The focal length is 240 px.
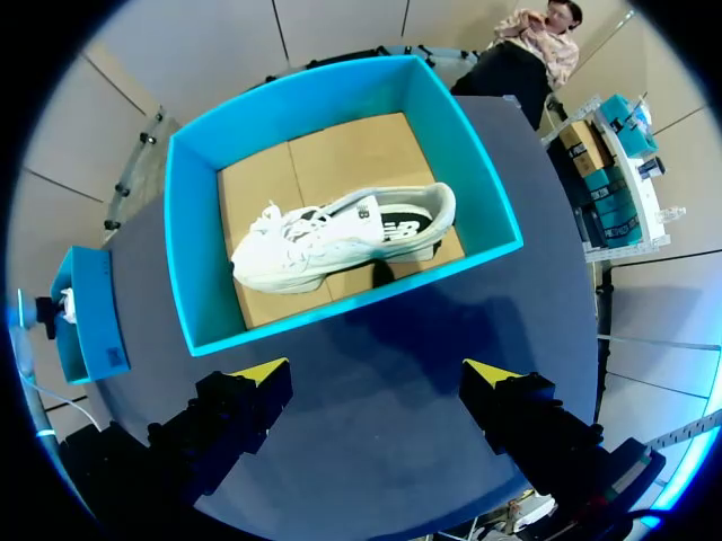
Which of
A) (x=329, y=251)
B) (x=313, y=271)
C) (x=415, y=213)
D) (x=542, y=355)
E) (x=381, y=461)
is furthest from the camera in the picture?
(x=542, y=355)

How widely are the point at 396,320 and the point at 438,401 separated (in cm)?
15.6

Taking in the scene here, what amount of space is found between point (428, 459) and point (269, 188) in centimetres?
54.1

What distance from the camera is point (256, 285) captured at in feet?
0.908

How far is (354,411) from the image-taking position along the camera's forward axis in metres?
0.329

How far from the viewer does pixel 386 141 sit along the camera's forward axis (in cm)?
35.0

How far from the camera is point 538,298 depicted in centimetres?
36.1

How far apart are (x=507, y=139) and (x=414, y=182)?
0.832 ft

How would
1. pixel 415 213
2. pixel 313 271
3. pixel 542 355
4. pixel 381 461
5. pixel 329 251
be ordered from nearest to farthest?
1. pixel 329 251
2. pixel 313 271
3. pixel 415 213
4. pixel 381 461
5. pixel 542 355

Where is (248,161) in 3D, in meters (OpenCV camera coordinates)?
(-0.221, -0.199, 0.332)

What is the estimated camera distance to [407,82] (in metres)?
0.277

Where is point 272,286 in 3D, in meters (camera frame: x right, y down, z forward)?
(-0.132, 0.012, 0.280)

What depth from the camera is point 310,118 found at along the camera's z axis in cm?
30.7

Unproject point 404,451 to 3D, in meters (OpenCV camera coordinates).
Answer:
(0.048, 0.302, 0.329)

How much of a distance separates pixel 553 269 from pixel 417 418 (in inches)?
14.51

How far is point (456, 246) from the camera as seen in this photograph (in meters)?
0.350

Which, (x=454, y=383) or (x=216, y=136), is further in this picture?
(x=454, y=383)

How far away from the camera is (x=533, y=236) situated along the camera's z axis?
367mm

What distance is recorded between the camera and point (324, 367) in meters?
0.330

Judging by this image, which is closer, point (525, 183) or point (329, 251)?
point (329, 251)

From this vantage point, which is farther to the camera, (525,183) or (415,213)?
(525,183)

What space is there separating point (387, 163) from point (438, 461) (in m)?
0.531

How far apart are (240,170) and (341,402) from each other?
418 mm
